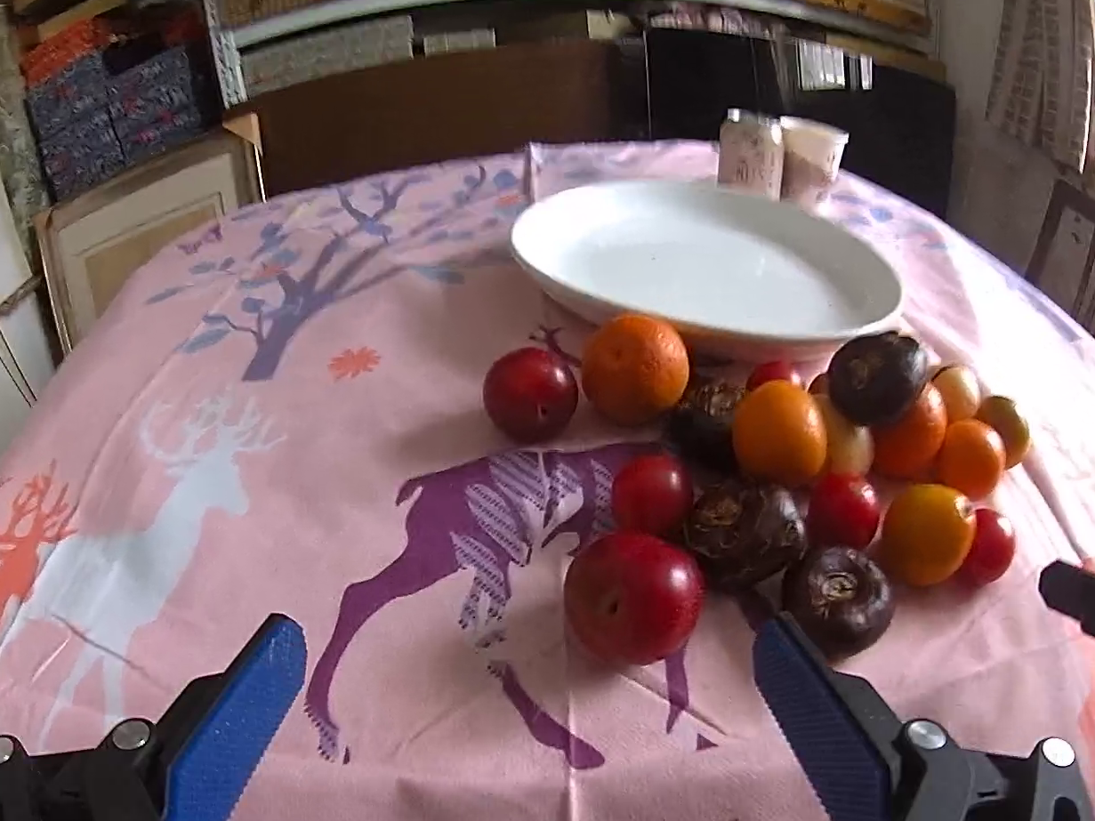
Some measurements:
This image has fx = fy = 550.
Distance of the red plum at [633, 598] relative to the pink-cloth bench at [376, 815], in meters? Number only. 0.098
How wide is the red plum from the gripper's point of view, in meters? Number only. 0.041
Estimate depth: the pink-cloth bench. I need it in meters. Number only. 0.131
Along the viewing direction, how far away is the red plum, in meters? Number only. 0.146
